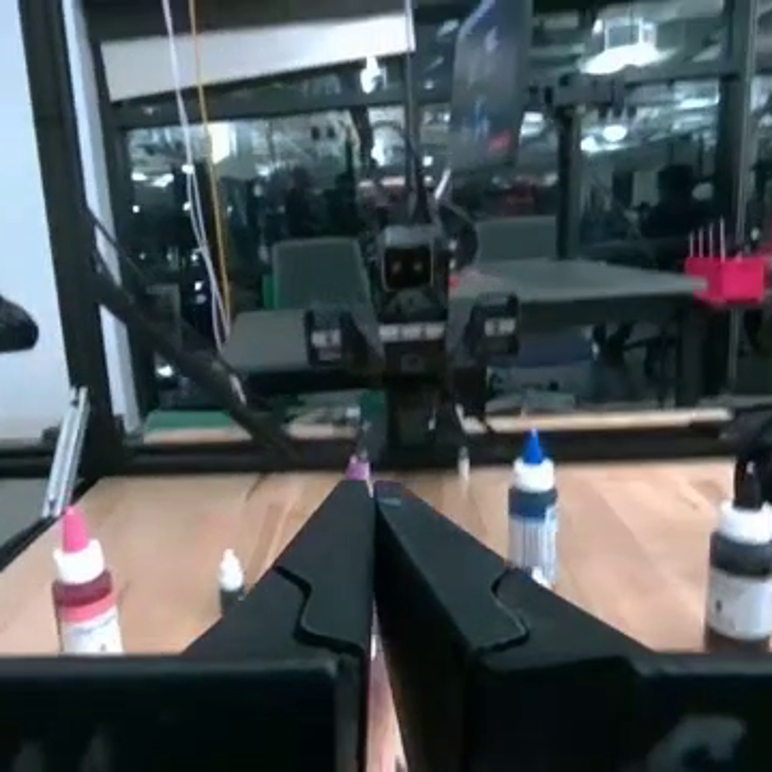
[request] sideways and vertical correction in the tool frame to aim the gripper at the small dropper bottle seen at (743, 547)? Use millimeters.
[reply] right by 235 mm, down by 169 mm
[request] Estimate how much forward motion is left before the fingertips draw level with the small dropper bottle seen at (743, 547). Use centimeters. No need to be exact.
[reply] 25 cm
